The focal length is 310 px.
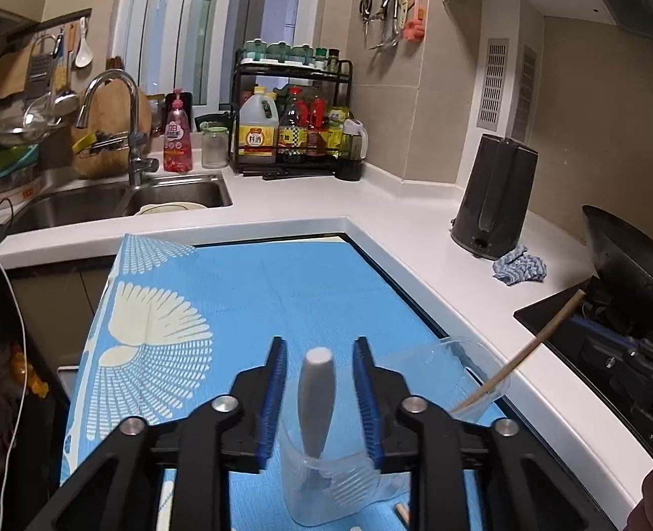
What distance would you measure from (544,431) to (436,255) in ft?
1.23

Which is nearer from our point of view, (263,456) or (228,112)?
(263,456)

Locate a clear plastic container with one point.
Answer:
[346, 487]

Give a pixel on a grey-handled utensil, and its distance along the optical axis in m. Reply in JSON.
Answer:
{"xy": [316, 401], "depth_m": 0.124}

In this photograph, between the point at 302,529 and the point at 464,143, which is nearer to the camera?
the point at 302,529

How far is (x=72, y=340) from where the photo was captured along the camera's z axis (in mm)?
540

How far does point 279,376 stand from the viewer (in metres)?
0.10

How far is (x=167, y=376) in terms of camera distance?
307 mm

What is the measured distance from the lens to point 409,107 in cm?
74.3

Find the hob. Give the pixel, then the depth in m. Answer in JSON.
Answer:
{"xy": [542, 318], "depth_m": 0.401}

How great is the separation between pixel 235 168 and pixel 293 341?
0.69 metres

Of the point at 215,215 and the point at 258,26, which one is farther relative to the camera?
the point at 258,26

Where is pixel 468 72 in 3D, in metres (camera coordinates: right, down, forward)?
(0.421, -0.569, 0.710)

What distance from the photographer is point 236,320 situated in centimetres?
41.0

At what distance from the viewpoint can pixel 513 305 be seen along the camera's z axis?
43.4cm

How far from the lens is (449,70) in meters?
0.69

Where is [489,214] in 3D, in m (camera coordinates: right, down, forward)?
(0.305, -0.095, 0.514)

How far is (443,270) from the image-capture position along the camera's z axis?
50.7 centimetres

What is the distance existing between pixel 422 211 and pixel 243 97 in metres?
0.66

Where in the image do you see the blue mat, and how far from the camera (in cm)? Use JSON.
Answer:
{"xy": [270, 293], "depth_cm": 47.5}

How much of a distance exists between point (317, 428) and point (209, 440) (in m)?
0.08
